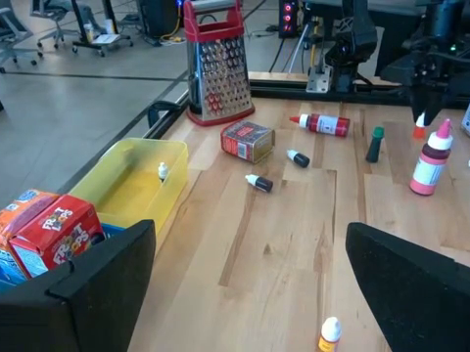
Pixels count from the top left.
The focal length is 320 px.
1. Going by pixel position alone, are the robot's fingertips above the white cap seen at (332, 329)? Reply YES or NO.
YES.
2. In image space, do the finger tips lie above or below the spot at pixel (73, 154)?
The finger tips appear below the spot at pixel (73, 154) in the image.
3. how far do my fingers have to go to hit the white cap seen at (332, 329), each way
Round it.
The move is 8 centimetres right, 16 centimetres down and 12 centimetres forward.
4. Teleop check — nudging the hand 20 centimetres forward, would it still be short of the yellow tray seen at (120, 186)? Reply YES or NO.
YES.
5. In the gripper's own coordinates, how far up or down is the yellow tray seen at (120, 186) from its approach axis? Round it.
The up/down offset of the yellow tray seen at (120, 186) from the tool axis, in the gripper frame, is 12 centimetres down.
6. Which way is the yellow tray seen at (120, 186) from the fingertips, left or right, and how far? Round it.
Looks like 17 centimetres left.
